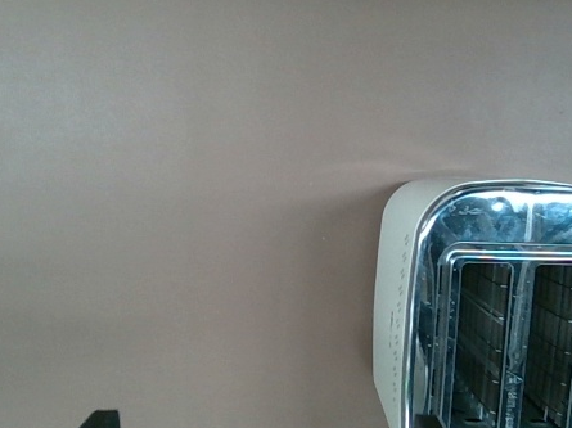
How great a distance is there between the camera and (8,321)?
21.27 inches

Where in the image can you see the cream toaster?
(521,222)

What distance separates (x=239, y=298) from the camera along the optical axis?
53.1 cm

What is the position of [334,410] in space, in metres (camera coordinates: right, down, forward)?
(0.054, 0.218, 0.538)

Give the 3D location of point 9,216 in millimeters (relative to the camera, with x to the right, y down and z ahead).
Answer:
(-290, 3, 531)

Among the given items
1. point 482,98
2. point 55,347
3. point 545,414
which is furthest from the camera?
point 55,347

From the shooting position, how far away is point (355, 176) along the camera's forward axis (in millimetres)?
517

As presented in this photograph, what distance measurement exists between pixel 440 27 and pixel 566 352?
1.079 feet

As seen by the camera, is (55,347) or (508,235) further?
(55,347)

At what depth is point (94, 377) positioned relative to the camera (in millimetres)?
543

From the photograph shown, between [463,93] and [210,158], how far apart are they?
267 mm

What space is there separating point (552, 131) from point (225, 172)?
1.115 ft

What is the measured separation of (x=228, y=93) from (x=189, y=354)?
27.9 cm

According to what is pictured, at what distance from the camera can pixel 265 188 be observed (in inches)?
20.48

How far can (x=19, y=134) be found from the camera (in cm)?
52.3

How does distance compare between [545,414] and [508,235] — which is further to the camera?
[545,414]

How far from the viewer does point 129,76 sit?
515mm

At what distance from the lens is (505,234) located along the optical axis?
33.4 cm
